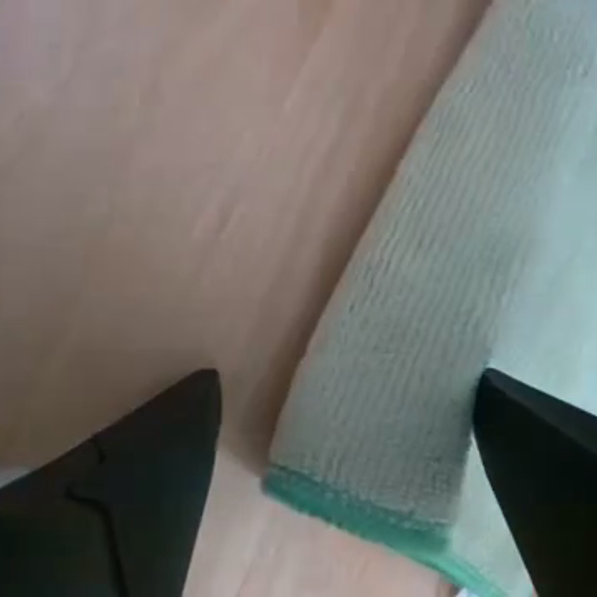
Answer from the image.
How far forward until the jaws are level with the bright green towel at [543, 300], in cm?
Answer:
5.9
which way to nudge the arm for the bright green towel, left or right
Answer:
right
